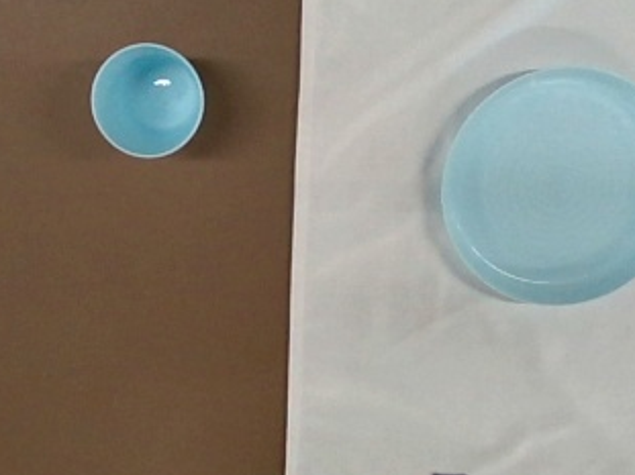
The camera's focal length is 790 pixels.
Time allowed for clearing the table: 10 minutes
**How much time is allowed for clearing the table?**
The time allowed for clearing the table is 10 minutes.

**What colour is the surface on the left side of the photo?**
The surface on the left is brown.

**I want to know how far the blue plate near (564, 184) is from the camera. [inches]**
25 in or so.

**How far off is the spot at pixel (558, 412) from whoever took this picture? [inches]**
It's 27 in away.

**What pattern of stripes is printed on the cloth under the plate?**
No stripes; the cloth is plain.

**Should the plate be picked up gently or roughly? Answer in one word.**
Gently

